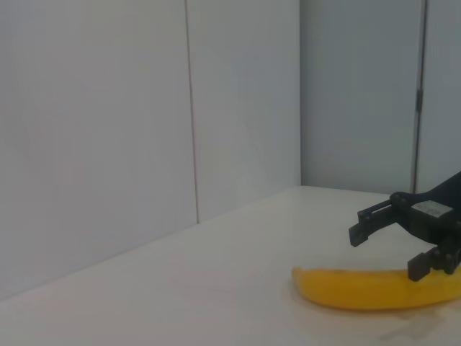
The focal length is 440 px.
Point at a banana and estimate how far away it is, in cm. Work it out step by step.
Position in the image: (349, 290)
Edges: (376, 271), (376, 309)
Apparent span = 309 - 271 = 38 px
True span ≈ 3.8 cm
Depth = focal length * true span / apparent span = 440 * 3.8 / 38 = 44.0 cm
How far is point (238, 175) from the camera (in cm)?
84.0
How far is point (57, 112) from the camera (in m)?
0.521
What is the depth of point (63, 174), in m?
0.536
